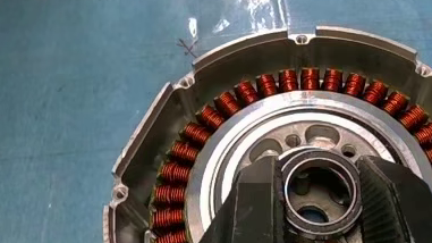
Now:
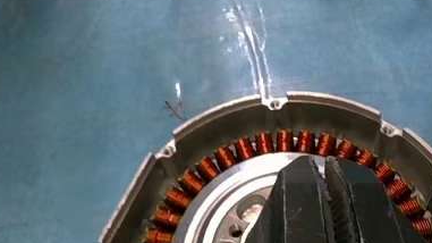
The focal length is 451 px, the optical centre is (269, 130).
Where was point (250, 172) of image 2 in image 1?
[273, 108]
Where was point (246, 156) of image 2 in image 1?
[269, 92]
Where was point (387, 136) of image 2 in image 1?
[421, 77]
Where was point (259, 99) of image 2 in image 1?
[285, 32]
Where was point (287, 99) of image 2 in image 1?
[315, 34]
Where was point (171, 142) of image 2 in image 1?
[190, 73]
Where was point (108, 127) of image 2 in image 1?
[118, 63]
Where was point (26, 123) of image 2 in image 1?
[31, 55]
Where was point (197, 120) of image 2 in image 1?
[219, 51]
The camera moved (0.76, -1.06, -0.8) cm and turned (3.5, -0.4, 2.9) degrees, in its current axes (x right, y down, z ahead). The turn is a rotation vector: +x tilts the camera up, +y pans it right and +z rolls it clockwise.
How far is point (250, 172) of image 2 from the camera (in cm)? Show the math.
Same point in image 1: (273, 108)
Lens distortion: small
With the camera's turn undone = (273, 108) rotated by (-3.5, 0.4, -2.9) degrees = (276, 135)
Shift in y = 135 - 172 = -37 px
Pixels from centre = 135 - 130 = 5 px
Depth = (focal length * move down - pixels from centre * move ahead) / shift = (451 * (-1.06) - 5 * (-0.8)) / (-37) = (-478.06 - (-4)) / (-37) = -474.06 / (-37) = 12.8 cm
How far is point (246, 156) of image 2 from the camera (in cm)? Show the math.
Same point in image 1: (269, 92)
Lens distortion: small
With the camera's turn undone = (269, 92) rotated by (-3.5, 0.4, -2.9) degrees = (271, 120)
Shift in y = 120 - 156 = -36 px
Pixels from centre = 120 - 130 = -10 px
Depth = (focal length * move down - pixels from centre * move ahead) / shift = (451 * (-1.06) - (-10) * (-0.8)) / (-36) = (-478.06 - 8) / (-36) = -486.06 / (-36) = 13.5 cm
